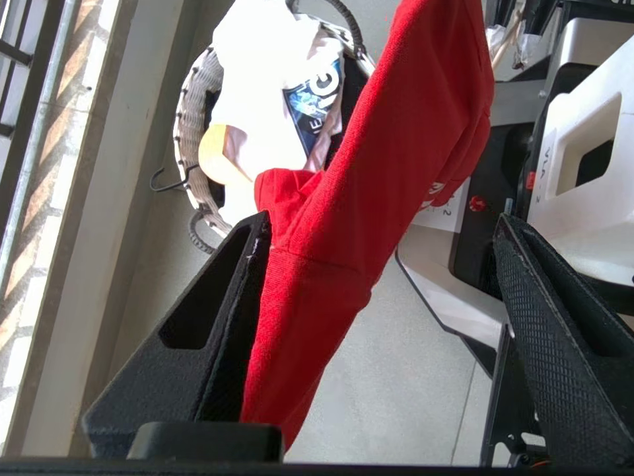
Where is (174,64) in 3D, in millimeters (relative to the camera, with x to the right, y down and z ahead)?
(-336, -409, 1040)

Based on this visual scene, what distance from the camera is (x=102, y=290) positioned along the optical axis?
3.247 ft

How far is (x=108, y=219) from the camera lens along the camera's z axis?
0.949 meters

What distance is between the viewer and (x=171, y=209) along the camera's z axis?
109.8cm

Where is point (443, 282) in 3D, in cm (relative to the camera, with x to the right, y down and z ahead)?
(22.0, 7.7, 73.0)

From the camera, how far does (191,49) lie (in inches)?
42.87

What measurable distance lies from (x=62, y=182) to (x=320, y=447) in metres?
0.794

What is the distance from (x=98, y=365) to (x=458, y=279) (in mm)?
857

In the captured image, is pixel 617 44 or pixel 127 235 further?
pixel 127 235

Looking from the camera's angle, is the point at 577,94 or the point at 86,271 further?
the point at 86,271

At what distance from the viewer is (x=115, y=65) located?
34.45 inches

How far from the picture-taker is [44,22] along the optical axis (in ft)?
2.612

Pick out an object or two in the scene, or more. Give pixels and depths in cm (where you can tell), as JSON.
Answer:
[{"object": "laundry basket", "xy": [189, 125], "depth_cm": 76.7}, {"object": "red cloth", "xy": [397, 133]}, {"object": "white printed garment", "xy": [259, 66], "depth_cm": 72.1}]

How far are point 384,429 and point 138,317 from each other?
26.08 inches

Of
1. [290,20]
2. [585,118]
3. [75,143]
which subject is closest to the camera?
[585,118]

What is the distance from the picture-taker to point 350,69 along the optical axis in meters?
0.693

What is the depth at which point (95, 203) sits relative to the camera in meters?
0.898

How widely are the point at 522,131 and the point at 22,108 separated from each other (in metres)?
0.876
